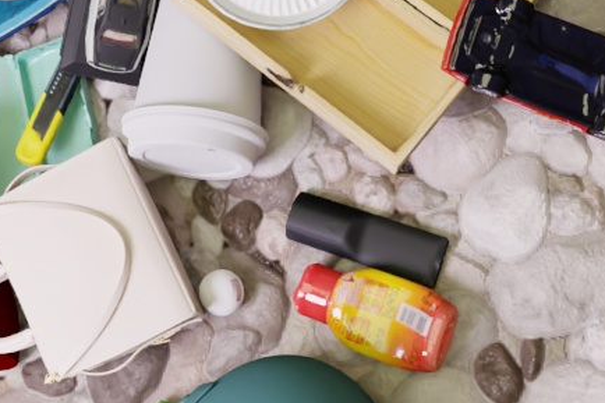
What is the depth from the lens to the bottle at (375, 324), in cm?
108.2
